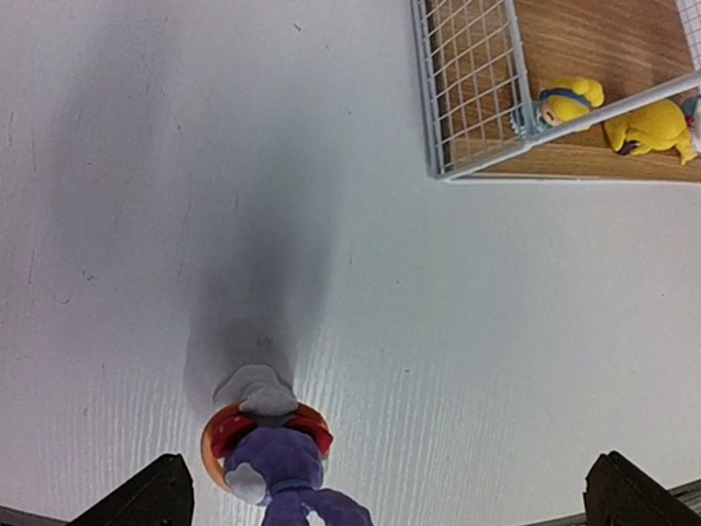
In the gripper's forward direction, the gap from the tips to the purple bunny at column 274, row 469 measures 3 centimeters.
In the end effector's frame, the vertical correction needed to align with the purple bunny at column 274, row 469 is 4 centimeters down.
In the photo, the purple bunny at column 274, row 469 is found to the left of the gripper.
